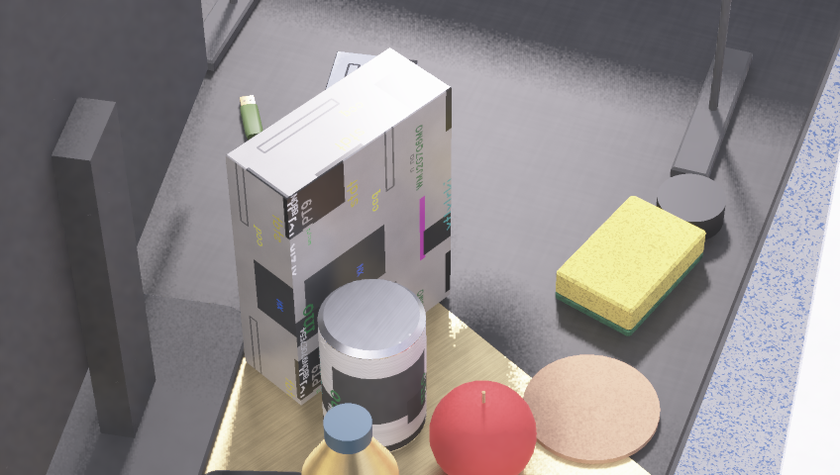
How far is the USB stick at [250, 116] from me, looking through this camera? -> 1.75 m.
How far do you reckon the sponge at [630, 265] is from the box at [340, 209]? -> 0.27 m.
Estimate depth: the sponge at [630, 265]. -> 1.60 m.
